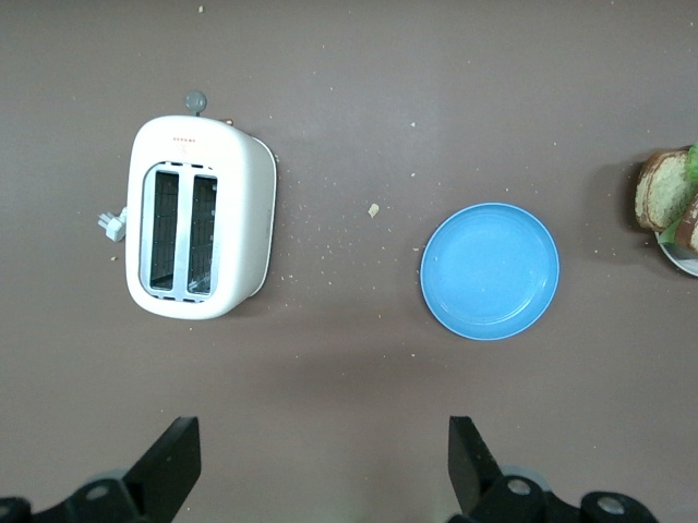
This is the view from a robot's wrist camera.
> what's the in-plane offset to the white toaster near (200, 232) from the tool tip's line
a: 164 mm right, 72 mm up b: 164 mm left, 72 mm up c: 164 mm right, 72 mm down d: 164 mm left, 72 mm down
b: 164 mm left, 72 mm up
